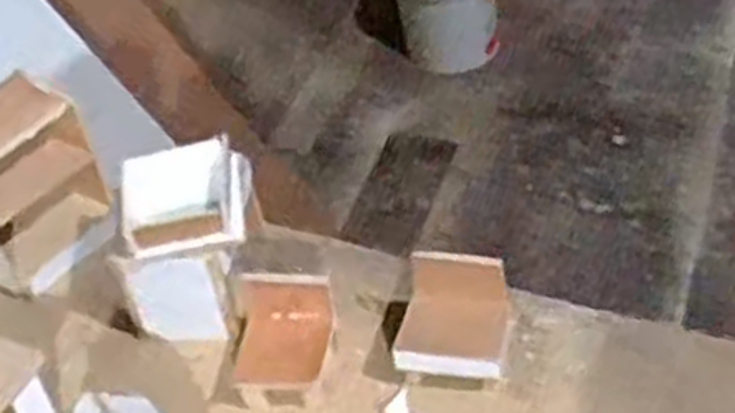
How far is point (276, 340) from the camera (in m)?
0.589
